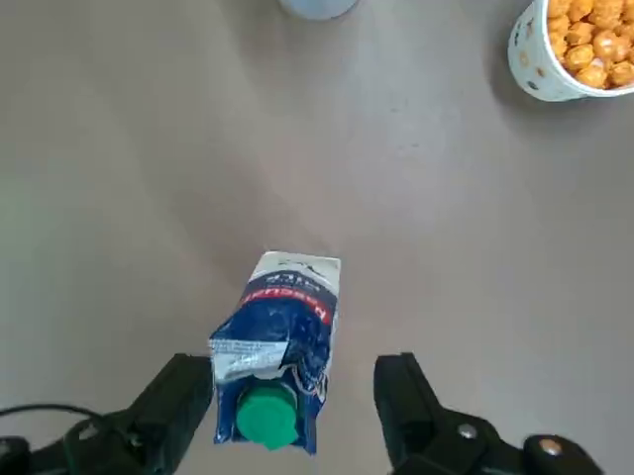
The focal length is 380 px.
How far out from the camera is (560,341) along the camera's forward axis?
0.387 metres

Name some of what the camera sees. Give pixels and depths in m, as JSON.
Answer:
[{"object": "carton", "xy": [276, 346], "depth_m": 0.185}]

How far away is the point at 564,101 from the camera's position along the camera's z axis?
352 mm

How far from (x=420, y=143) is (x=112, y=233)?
1.019 ft

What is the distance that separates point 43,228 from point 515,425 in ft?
1.719

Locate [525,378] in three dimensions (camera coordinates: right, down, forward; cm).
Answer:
(21.3, 14.2, 39.3)

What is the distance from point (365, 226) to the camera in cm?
37.2

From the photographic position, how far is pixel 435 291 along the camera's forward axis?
1.248 ft

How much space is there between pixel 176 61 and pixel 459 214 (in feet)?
0.988

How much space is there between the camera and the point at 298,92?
1.160 feet

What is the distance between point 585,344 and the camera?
1.269 ft

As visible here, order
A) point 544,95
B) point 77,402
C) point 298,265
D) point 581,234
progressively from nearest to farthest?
point 298,265 → point 544,95 → point 581,234 → point 77,402

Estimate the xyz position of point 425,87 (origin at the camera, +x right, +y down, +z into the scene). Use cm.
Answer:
(9.7, -14.2, 35.2)

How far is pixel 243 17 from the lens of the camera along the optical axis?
1.130ft

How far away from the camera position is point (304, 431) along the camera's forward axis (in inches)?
7.84

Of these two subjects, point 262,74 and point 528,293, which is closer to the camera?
point 262,74

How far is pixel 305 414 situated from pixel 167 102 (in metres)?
0.303

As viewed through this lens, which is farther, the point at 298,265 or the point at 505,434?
the point at 505,434
